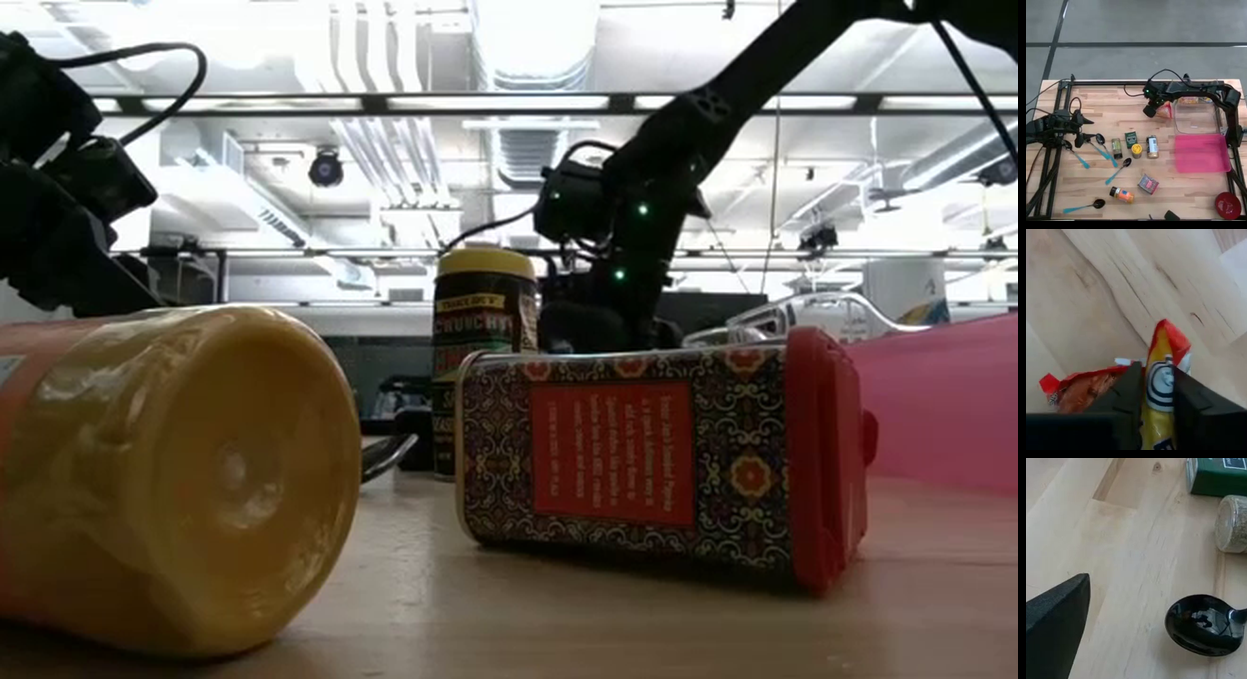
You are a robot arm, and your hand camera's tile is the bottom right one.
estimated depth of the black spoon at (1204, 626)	0.158 meters.
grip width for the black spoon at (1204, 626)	0.038 meters.
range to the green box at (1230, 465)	0.247 meters.
